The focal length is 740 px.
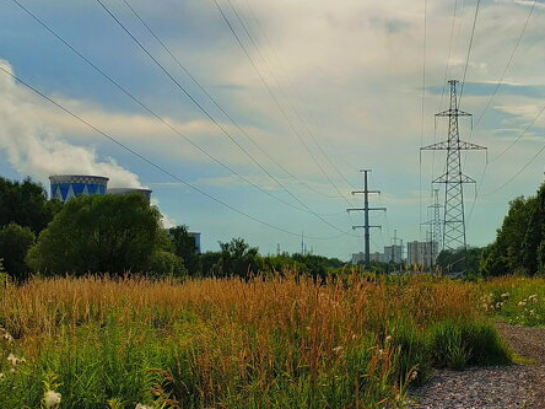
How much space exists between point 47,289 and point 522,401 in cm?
881

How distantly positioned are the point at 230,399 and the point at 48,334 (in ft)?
10.3

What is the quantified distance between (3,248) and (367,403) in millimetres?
64104

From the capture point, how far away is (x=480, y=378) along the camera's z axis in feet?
33.0

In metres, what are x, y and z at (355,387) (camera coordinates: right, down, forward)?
(0.60, 1.29, 5.24)

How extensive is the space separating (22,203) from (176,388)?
73990 mm

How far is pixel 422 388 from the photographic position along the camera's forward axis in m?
9.46

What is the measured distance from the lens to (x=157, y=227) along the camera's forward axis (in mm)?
51343

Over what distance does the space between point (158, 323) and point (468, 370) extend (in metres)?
4.67

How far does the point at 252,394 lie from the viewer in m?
4.89

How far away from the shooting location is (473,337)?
11737 millimetres

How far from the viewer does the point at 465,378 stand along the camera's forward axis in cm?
1012

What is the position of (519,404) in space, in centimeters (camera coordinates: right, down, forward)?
(286, 233, 827)

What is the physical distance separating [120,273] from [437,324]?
120ft

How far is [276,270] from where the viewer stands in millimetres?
10557

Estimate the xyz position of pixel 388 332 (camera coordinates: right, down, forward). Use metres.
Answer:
(1.53, 1.67, 9.61)

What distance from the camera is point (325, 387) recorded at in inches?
201

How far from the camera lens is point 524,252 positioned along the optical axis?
7449 cm
